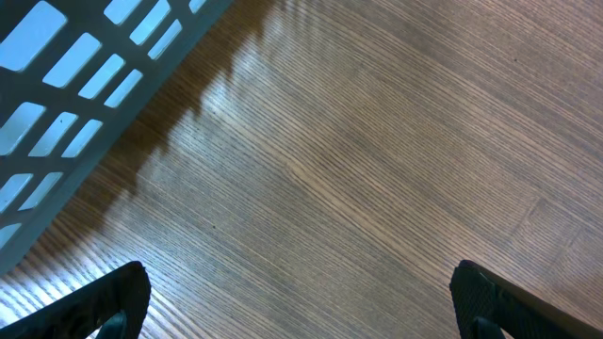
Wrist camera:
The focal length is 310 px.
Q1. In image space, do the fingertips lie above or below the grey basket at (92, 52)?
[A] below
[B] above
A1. A

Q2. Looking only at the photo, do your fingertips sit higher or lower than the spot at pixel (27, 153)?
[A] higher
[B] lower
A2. B

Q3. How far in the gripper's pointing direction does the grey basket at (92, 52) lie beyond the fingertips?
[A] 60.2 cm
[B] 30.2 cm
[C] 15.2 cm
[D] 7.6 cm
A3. D

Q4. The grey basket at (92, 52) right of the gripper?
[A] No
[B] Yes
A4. A

